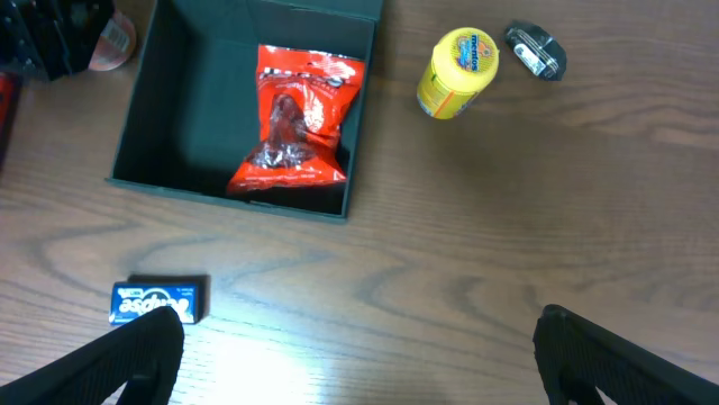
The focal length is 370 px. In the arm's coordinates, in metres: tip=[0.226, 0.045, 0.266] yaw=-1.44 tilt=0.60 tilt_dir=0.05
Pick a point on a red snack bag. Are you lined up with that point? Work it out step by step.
Red snack bag: pixel (308, 79)
Spot straight below the gripper: (343, 282)
Gap right in the picture: about -0.036 m
Gap up in the picture: about 0.192 m
Picture right, in the arm's axes = (cos(yaw), sin(yaw)) = (cos(-1.44), sin(-1.44)) = (0.130, -0.991)
Picture up, in the arm's axes = (-sin(yaw), cos(yaw)) = (0.991, 0.130)
Move = gap right * picture right + gap up * picture up = -0.036 * (0.130, -0.991) + 0.192 * (0.991, 0.130) = (0.186, 0.061) m
New position = tip + move = (0.226, 0.045) + (0.186, 0.061) = (0.412, 0.106) m
Distance to move = sqrt(0.186^2 + 0.061^2) = 0.196 m
Lined up (within 0.02 m)? 0.196 >= 0.02, so no
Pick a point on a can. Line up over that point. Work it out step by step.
Can: pixel (461, 72)
Spot straight below the gripper: (343, 282)
Gap right in the picture: about 0.097 m
Gap up in the picture: about 0.178 m
Picture right, in the arm's axes = (cos(yaw), sin(yaw)) = (cos(-1.44), sin(-1.44)) = (0.130, -0.991)
Picture up, in the arm's axes = (-sin(yaw), cos(yaw)) = (0.991, 0.130)
Move = gap right * picture right + gap up * picture up = 0.097 * (0.130, -0.991) + 0.178 * (0.991, 0.130) = (0.189, -0.073) m
New position = tip + move = (0.226, 0.045) + (0.189, -0.073) = (0.415, -0.028) m
Distance to move = sqrt(0.189^2 + (-0.073)^2) = 0.203 m
Lined up to begin with (within 0.02 m)? 0.203 >= 0.02, so no
